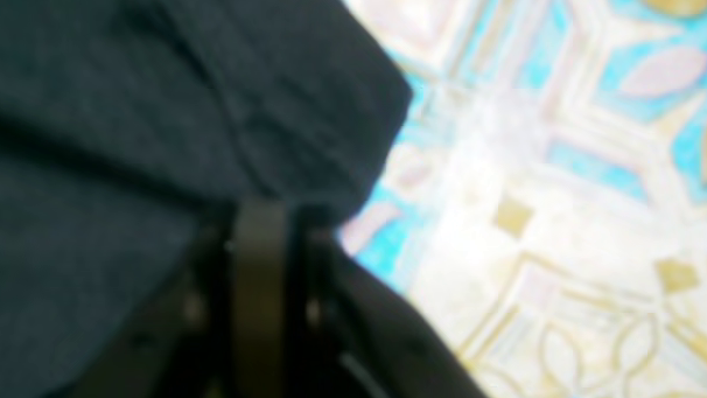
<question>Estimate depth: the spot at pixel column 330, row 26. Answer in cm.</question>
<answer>14.2 cm</answer>
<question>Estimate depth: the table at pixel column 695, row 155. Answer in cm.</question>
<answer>13.9 cm</answer>
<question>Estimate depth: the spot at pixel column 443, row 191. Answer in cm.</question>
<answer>14.1 cm</answer>
